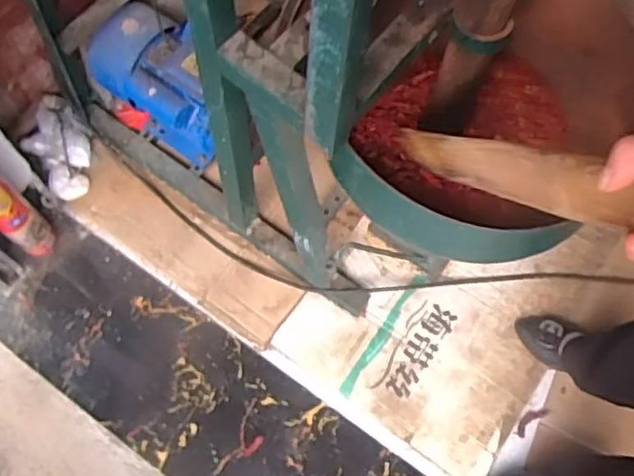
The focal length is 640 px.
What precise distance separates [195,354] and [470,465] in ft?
1.64

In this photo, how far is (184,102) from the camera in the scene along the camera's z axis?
1036 millimetres

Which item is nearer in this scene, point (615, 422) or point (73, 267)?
point (615, 422)

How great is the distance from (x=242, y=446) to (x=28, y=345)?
0.42 meters

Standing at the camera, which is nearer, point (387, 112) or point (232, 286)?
point (387, 112)

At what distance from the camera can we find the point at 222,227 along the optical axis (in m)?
1.17

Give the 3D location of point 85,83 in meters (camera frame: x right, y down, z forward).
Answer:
(-0.442, -0.296, 1.220)

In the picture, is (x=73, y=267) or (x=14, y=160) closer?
(x=14, y=160)

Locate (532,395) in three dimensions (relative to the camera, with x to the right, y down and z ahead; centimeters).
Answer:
(36.6, 26.9, 108.4)

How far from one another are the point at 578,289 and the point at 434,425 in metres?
0.36

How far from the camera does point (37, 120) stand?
3.849 ft

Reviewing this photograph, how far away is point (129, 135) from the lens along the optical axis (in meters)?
1.21

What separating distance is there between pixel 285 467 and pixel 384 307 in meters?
0.32

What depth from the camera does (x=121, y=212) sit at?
46.78 inches

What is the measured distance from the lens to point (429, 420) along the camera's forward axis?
3.474ft

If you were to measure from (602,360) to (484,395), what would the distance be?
0.645ft

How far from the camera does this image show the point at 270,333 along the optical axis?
1.11 metres

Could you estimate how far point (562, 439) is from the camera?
1.04m

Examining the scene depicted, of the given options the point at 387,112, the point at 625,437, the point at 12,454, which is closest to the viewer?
the point at 387,112

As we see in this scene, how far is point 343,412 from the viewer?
1071 mm

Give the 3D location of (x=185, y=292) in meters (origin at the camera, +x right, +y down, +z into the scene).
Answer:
(-0.237, 0.098, 1.146)

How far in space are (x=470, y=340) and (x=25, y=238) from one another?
0.79m

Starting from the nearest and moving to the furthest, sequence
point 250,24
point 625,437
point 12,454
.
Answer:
1. point 625,437
2. point 12,454
3. point 250,24
